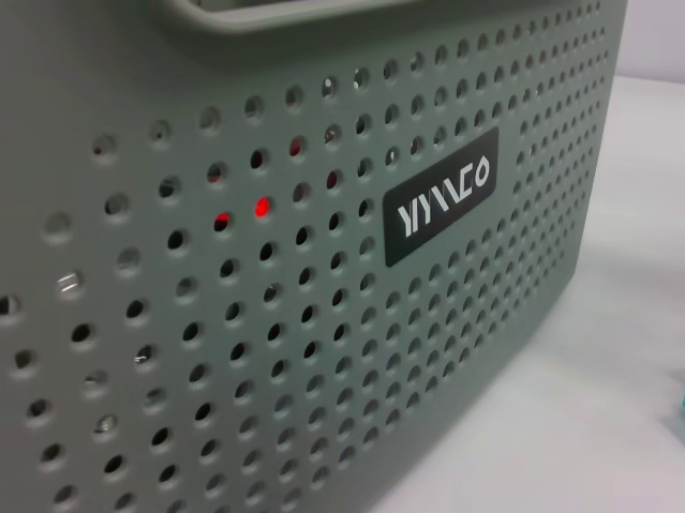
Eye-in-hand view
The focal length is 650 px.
Measured from the camera, the closer of the point at x=520, y=167 and the point at x=206, y=437 is the point at x=206, y=437.
distance from the point at x=306, y=290 to the point at x=668, y=423 is roughly 17.3 cm
Measured point to point, the point at x=520, y=167 and the point at x=206, y=437 are 13.7 cm apart.
Between the point at x=80, y=481 and the point at x=287, y=286, the one lying at greater depth is the point at x=287, y=286.
Ranking the point at x=668, y=423 and the point at x=19, y=133 by depth, the farther comes out as the point at x=668, y=423.
The camera is separated from the point at x=306, y=290 by 15.1 cm.
The distance from the point at x=19, y=133 to the point at x=287, y=286 is 6.6 cm.
